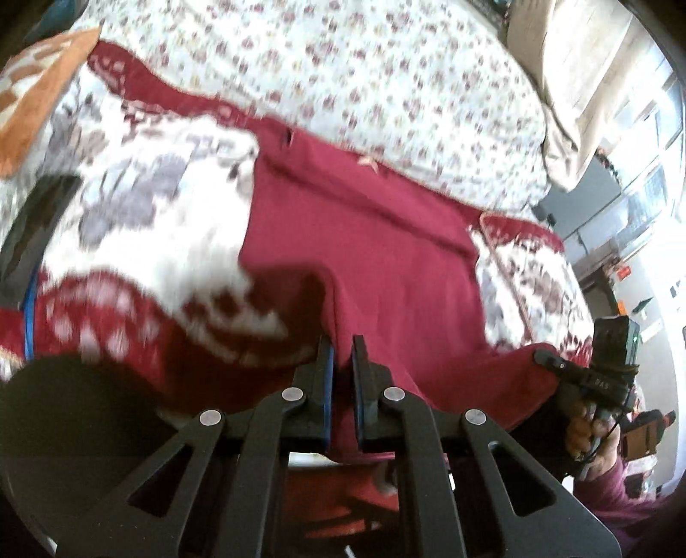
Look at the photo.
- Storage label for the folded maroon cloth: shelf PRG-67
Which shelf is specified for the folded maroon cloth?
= The folded maroon cloth is assigned to shelf PRG-67.
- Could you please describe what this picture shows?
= A maroon cloth is spread over patterned bedding while one black gripper reaches in from the foreground and another hand-held device grips the cloth at the right.
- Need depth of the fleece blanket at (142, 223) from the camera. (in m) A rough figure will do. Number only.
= 0.17
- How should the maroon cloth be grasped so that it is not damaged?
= Gently, by pinching a loose fold.
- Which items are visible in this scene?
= Visible items include a maroon cloth, floral bedding, an orange-edged cushion, a pale curtain, a black gripper and a hand holding a black device.
